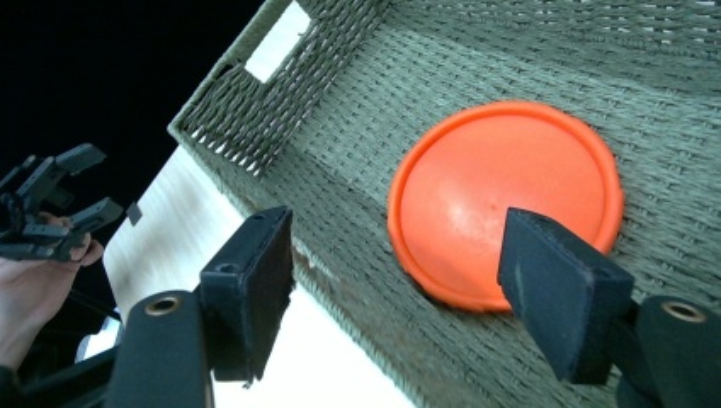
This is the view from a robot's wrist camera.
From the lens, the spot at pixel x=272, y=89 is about 0.371 m away.
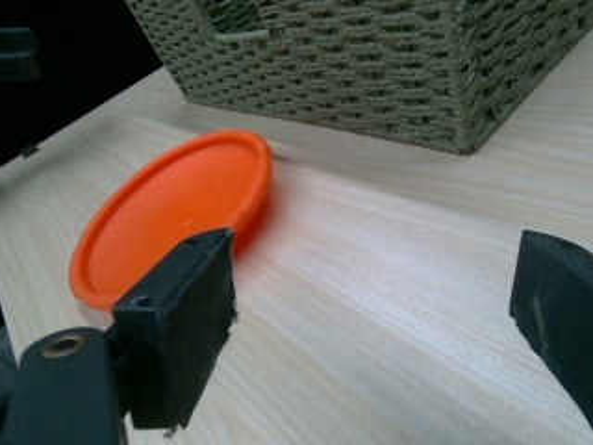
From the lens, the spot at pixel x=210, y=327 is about 0.085 m away.
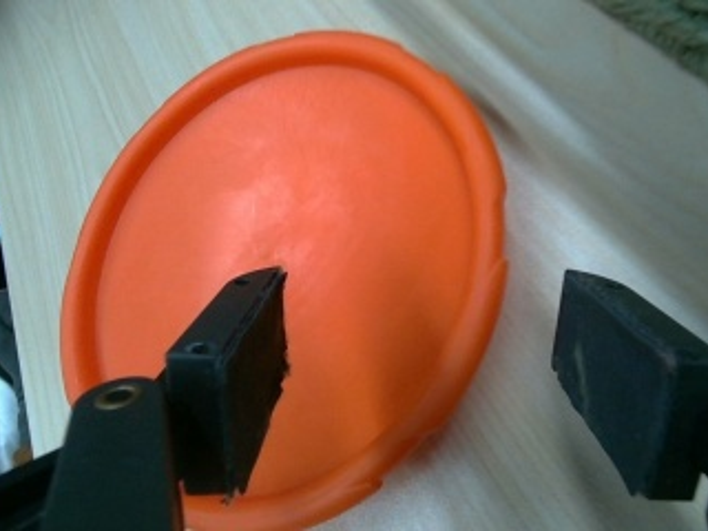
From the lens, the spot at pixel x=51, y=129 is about 0.257 m away.
